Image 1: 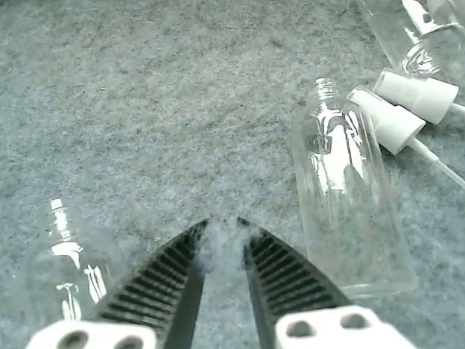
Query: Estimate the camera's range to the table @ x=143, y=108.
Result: 212 millimetres
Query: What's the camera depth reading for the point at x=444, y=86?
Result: 187 millimetres
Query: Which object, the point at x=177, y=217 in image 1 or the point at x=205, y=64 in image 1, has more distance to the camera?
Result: the point at x=205, y=64 in image 1
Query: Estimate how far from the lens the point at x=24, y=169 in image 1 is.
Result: 196 millimetres
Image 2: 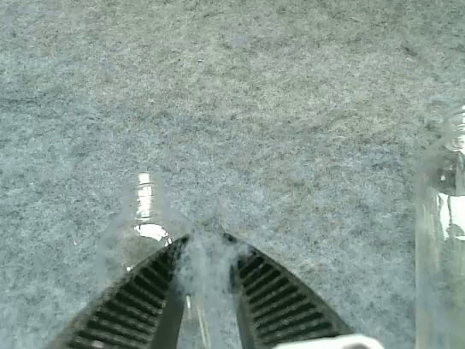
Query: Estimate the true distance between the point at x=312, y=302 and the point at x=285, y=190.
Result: 100 millimetres
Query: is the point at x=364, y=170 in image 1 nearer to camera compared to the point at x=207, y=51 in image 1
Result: yes
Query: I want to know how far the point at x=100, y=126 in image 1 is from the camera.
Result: 207 millimetres
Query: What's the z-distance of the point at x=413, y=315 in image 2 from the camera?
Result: 162 millimetres
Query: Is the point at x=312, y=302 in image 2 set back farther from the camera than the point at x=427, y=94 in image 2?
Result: no
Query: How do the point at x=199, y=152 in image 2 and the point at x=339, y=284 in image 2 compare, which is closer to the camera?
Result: the point at x=339, y=284 in image 2
